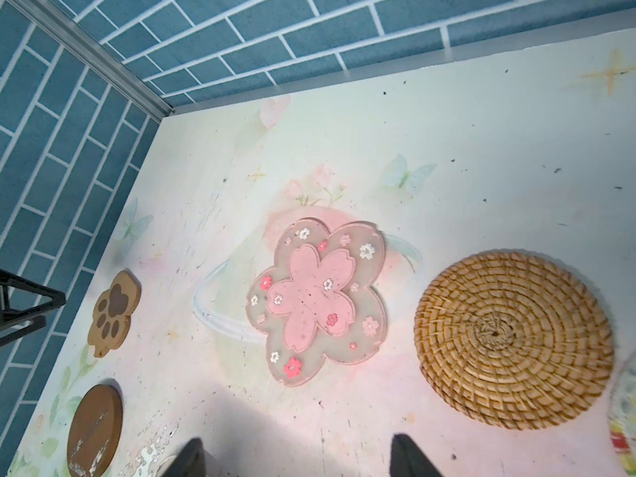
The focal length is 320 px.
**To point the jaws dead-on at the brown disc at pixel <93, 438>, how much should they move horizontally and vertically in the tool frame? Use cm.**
left by 25.8 centimetres, down by 28.1 centimetres

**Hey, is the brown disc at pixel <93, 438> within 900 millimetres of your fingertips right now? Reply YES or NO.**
YES

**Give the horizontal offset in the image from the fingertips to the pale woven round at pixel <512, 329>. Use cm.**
right by 14.6 centimetres

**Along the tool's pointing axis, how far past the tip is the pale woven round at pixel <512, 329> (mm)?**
approximately 109 millimetres

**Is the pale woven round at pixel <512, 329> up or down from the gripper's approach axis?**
down

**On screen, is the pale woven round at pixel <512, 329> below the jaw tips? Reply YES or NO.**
NO

